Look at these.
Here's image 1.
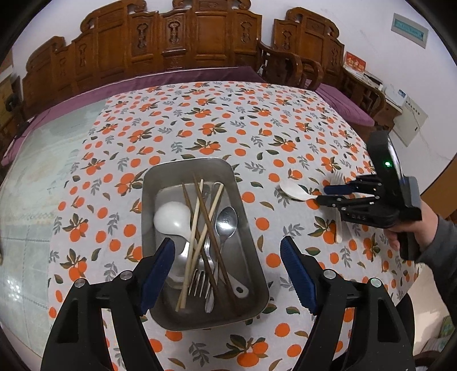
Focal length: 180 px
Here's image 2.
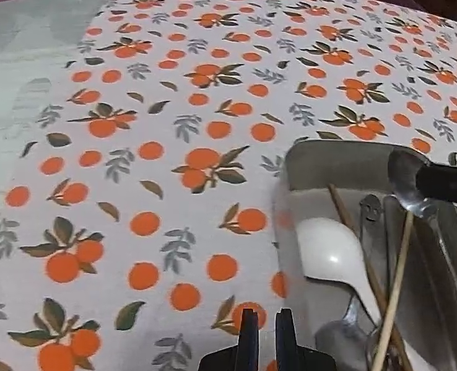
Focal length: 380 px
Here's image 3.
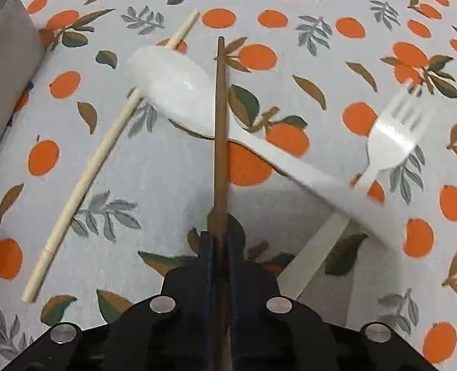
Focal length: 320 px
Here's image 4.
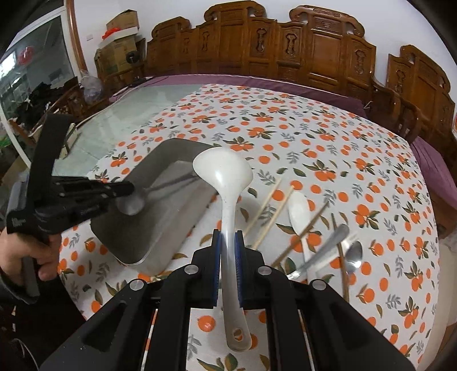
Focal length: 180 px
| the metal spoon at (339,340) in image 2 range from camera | 22.1 cm |
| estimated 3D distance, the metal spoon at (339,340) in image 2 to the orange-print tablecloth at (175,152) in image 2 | 20.0 cm |
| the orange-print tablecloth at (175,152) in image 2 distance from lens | 32.3 cm |
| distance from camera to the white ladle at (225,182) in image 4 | 15.4 cm |
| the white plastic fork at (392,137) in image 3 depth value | 14.6 cm |
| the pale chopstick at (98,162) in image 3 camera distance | 14.6 cm |
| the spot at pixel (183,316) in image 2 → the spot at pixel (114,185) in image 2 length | 12.2 cm |
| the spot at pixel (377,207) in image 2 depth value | 29.3 cm |
